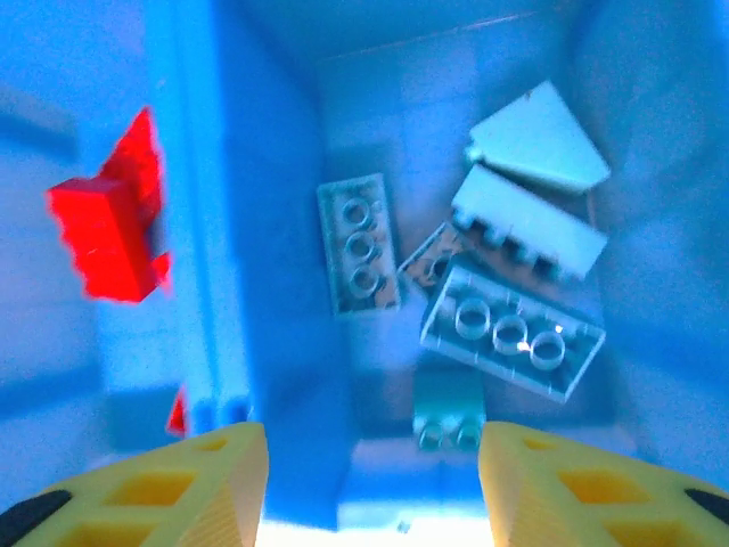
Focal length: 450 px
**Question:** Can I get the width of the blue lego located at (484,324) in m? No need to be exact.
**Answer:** 0.04

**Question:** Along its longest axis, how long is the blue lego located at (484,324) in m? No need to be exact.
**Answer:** 0.07

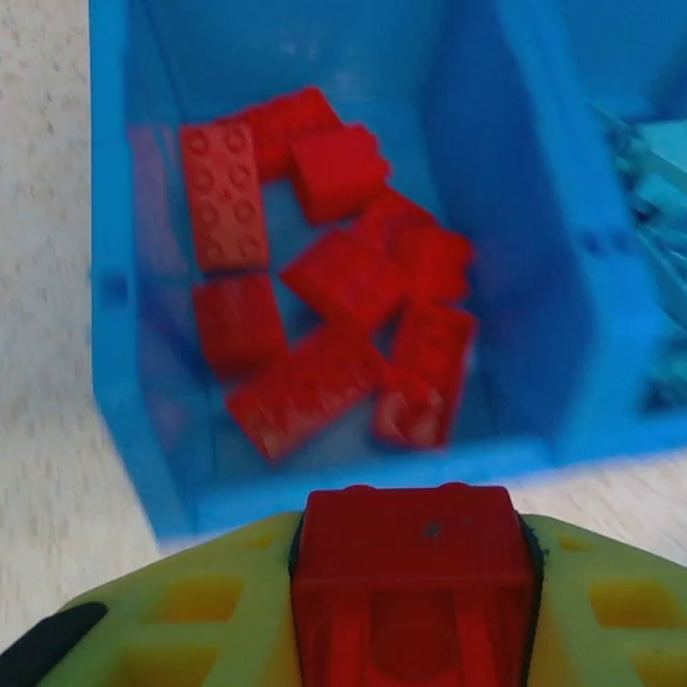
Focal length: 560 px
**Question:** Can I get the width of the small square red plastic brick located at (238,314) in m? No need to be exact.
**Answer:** 0.03

